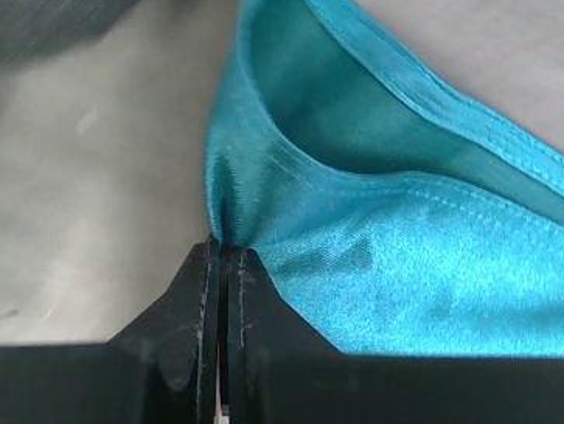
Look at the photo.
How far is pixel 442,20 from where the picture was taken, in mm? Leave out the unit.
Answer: 145
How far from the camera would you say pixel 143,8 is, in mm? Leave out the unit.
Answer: 134
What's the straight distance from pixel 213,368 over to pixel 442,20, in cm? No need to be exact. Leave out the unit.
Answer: 10
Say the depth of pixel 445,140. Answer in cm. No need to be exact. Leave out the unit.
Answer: 15
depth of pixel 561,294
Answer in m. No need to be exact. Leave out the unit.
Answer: 0.16
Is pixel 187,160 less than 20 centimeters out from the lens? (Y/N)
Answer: Y
